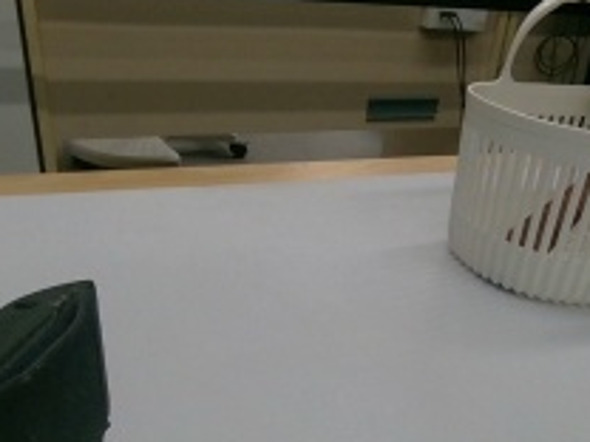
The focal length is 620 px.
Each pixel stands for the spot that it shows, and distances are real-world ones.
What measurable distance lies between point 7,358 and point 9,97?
1416mm

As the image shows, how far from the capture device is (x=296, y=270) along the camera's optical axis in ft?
1.18

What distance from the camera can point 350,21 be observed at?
151.2 cm

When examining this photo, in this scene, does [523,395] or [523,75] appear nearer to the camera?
[523,395]

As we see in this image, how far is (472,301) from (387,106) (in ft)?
4.50

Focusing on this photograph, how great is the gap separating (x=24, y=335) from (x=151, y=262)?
0.29m

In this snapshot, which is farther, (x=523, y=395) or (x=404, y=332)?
(x=404, y=332)

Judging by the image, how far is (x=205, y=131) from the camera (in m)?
1.55

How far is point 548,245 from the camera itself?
12.79 inches

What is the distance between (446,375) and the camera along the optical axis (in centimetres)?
27.8

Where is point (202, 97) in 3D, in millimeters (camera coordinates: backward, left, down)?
(-1503, 217, -291)

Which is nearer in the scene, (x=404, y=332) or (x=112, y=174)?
(x=404, y=332)

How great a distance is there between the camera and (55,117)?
1416 millimetres

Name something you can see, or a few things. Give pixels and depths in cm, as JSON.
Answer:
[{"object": "basket", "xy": [588, 219], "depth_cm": 31.3}]

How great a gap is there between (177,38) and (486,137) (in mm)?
1194

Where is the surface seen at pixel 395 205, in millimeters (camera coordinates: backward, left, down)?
(-459, -75, -11)

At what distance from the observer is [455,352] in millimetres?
295

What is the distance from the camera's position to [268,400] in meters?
0.26
